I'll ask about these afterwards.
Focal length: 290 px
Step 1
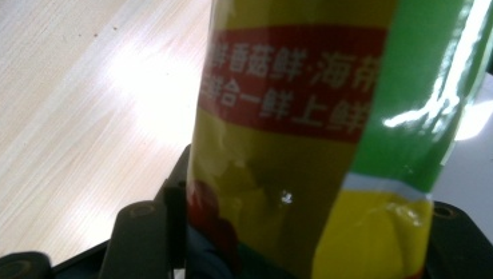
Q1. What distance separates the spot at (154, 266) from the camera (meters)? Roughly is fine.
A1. 0.06

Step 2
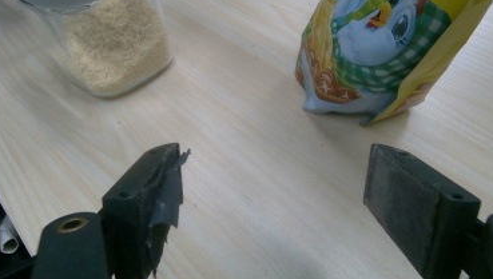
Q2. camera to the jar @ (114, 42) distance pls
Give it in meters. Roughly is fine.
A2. 0.18

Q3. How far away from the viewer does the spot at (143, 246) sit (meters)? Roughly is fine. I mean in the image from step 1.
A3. 0.06

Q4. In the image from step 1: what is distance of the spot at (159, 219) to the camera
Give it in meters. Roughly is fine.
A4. 0.07

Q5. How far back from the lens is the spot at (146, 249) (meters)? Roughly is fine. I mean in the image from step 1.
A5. 0.06

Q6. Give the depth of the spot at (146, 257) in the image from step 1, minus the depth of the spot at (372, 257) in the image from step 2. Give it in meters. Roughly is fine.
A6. -0.08

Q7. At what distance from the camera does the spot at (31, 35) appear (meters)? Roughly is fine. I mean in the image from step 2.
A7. 0.26

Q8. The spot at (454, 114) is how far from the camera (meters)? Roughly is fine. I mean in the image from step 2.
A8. 0.19

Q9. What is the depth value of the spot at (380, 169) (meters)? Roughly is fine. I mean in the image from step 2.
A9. 0.09

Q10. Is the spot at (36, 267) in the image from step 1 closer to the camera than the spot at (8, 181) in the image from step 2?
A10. Yes

